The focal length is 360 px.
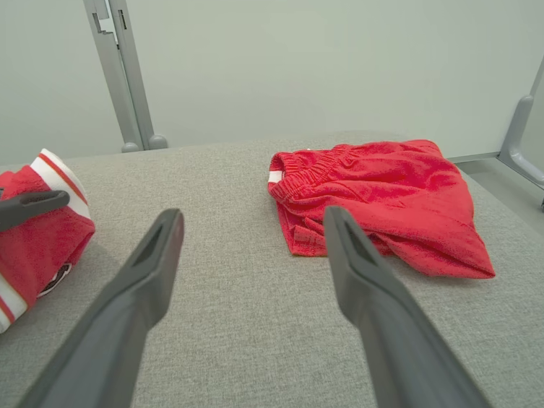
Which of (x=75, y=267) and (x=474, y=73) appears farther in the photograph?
(x=474, y=73)

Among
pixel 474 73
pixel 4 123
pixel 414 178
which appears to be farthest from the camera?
pixel 474 73

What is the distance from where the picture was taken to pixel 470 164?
111.8 cm

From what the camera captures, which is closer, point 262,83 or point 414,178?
point 414,178

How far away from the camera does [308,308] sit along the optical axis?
25.1 cm

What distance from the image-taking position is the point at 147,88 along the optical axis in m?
0.699

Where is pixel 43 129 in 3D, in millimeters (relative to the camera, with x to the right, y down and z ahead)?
(-473, -154, 689)

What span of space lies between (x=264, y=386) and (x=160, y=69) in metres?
0.643

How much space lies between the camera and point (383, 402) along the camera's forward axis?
2.70 inches

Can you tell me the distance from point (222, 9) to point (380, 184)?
20.52 inches

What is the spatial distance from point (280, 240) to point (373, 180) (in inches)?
3.82

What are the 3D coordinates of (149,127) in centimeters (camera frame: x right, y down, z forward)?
(-26.5, -16.7, 74.7)

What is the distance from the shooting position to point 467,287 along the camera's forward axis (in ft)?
0.888

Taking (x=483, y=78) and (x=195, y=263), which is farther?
(x=483, y=78)

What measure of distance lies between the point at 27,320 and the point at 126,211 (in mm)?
126

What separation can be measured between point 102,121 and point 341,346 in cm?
67.3

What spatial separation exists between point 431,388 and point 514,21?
3.239 ft

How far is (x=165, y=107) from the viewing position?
731mm

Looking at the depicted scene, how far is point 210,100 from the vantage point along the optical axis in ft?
2.443

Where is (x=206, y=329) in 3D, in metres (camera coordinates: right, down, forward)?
(-0.043, 0.083, 0.235)

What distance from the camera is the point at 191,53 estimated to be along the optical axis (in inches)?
26.74

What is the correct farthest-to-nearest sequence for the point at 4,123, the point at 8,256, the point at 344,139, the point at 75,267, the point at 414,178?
the point at 4,123, the point at 344,139, the point at 414,178, the point at 75,267, the point at 8,256

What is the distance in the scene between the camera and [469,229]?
0.874 ft
